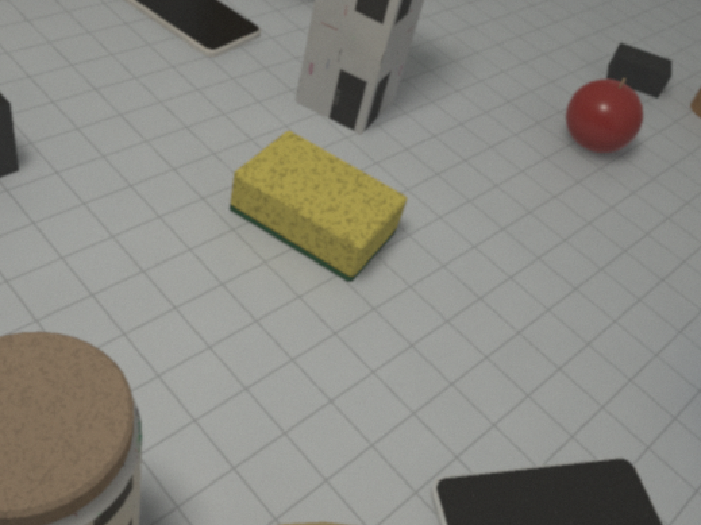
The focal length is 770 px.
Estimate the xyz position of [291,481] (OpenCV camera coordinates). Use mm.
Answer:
(-35, 128, 454)

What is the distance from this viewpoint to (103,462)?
294 mm

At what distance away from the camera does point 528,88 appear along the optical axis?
2.643 ft

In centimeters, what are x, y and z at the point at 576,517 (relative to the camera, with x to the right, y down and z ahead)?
(13.6, 15.4, 46.9)

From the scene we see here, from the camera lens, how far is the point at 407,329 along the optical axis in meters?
0.550

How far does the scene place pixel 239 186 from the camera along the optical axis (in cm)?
56.9

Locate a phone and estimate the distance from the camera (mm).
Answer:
(183, 8), 753 mm

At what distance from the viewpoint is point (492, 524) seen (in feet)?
1.490

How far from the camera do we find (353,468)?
468mm

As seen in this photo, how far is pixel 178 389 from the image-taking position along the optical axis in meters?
0.479

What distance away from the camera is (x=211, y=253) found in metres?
0.559
